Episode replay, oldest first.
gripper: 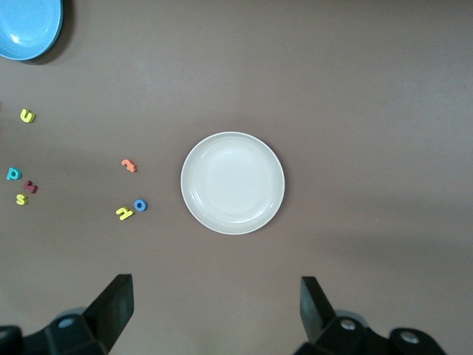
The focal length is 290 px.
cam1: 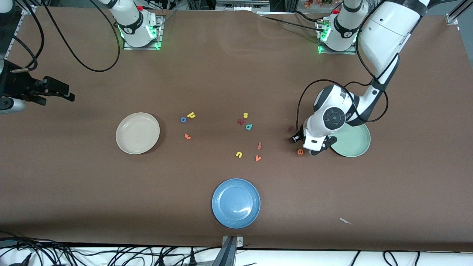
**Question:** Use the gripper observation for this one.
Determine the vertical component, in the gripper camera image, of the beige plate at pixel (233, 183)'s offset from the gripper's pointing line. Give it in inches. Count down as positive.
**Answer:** -0.2

